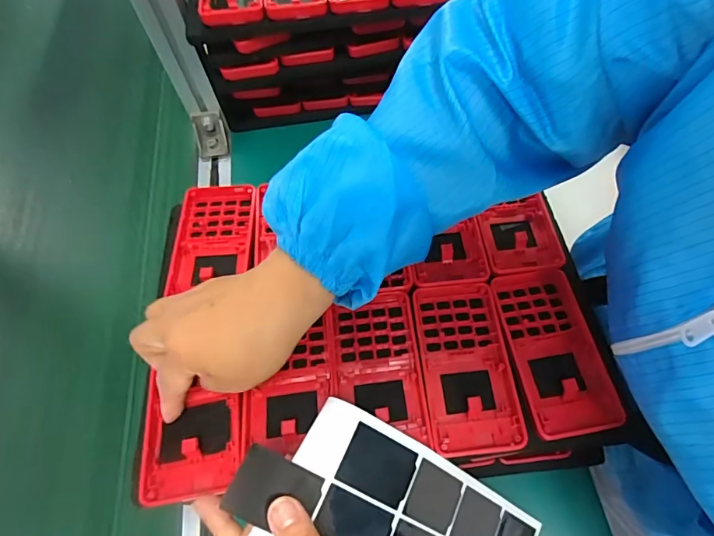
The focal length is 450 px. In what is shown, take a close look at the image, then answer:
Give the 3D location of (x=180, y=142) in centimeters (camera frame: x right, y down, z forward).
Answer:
(-22.5, -16.1, 59.2)

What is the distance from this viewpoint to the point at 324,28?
1.511 feet

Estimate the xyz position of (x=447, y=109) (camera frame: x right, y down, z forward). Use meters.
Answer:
(0.051, -0.089, 0.249)

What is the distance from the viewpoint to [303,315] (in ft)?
0.899

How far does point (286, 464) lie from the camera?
25.3 cm

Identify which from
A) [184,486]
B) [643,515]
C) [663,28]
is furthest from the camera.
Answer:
[643,515]

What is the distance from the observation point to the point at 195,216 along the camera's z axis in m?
0.408

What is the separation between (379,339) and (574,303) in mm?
156

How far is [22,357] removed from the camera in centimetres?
60.9

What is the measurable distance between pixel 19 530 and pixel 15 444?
9.9 centimetres

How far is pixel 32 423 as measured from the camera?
23.90 inches

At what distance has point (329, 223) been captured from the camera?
0.814ft

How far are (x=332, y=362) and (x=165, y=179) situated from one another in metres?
0.408

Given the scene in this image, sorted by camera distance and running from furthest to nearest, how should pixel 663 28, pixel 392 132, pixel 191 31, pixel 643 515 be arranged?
pixel 191 31
pixel 643 515
pixel 392 132
pixel 663 28

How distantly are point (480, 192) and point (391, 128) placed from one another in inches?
2.51

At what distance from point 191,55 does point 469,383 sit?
1.457 feet

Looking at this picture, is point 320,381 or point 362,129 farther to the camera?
point 320,381

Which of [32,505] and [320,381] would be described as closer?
[320,381]

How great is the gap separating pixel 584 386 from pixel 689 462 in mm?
110

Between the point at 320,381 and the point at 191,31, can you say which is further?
the point at 191,31

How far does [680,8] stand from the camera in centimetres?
18.5

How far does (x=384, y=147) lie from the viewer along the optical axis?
0.809 feet

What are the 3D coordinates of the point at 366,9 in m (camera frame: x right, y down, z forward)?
(0.010, -0.259, 0.448)
